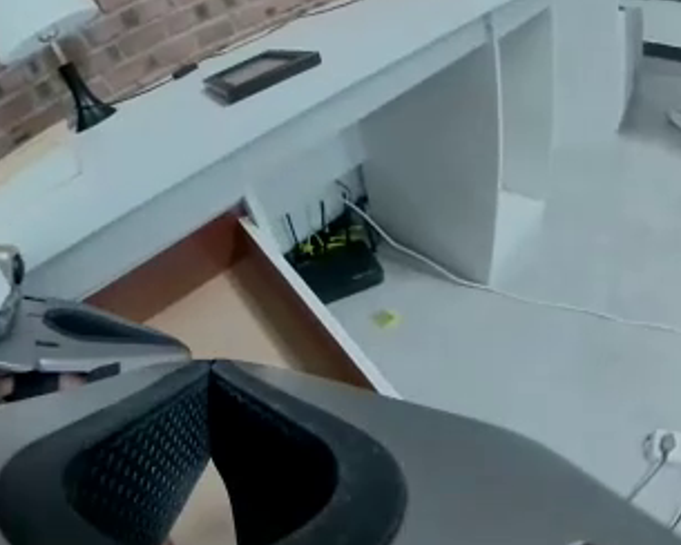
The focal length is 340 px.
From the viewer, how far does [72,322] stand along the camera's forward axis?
0.548 ft

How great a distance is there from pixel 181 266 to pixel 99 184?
0.519 feet

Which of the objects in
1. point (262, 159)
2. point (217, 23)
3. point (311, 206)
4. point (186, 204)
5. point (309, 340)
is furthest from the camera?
point (311, 206)

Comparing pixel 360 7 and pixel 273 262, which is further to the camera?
pixel 360 7

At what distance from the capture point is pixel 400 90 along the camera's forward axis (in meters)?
0.435

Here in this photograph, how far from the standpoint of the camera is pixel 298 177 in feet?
2.941

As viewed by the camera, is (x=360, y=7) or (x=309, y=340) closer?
(x=309, y=340)

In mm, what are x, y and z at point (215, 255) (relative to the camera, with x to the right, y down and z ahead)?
(-158, -18, 414)

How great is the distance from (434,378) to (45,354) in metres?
0.844

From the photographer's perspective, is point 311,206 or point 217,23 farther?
point 311,206

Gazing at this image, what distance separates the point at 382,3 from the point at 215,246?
0.579m

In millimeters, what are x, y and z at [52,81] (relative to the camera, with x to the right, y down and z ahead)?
(-603, -398, 464)

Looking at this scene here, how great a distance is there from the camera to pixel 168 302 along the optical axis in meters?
0.421

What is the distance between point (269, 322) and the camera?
17.45 inches

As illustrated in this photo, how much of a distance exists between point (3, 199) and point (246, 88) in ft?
0.974

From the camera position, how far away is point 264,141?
331 mm

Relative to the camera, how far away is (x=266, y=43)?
1.794 feet

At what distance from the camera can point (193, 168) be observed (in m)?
0.236

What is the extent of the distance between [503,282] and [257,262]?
77.0 cm

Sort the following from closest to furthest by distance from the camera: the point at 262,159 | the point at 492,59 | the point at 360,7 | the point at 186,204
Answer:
1. the point at 186,204
2. the point at 262,159
3. the point at 492,59
4. the point at 360,7

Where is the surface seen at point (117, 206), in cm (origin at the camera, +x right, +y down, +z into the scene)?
(-16.5, -4.4, 21.2)

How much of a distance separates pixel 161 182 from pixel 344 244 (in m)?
0.931

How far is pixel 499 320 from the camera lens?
2.991ft
